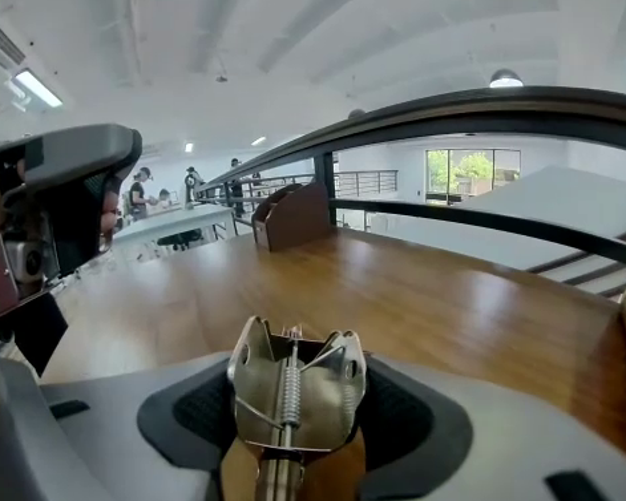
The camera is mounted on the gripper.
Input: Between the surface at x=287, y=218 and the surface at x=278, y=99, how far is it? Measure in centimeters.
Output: Around 510.5 cm.
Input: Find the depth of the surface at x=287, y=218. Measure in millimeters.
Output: Around 388 mm.
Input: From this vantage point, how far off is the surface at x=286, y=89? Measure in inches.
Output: Around 155.9 in.
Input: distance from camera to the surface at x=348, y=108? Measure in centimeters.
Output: Around 498.7 cm.
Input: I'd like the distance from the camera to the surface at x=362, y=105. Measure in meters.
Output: Around 5.175 m.
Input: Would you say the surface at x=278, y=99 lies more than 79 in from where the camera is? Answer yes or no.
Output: Yes.
